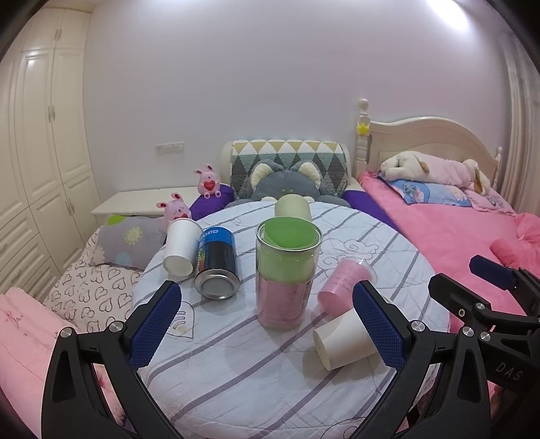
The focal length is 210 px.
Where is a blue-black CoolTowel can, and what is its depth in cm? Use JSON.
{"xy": [216, 278], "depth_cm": 26.3}
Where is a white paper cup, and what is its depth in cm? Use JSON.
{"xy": [184, 232], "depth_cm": 33.9}
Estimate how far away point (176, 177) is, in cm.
140.1
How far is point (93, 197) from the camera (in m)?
1.436
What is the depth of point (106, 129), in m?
1.208
